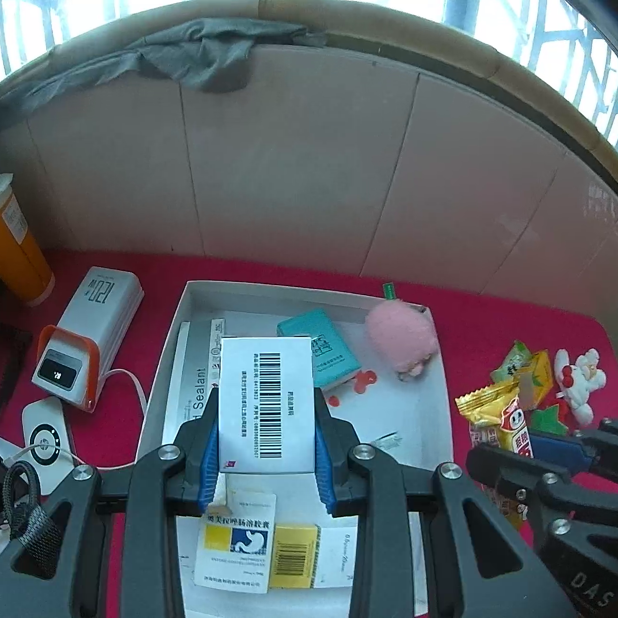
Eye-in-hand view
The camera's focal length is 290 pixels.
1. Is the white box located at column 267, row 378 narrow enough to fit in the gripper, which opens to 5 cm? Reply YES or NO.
YES
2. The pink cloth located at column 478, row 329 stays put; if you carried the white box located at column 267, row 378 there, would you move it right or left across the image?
right
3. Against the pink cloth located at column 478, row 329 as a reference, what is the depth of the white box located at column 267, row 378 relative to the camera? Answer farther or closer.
closer
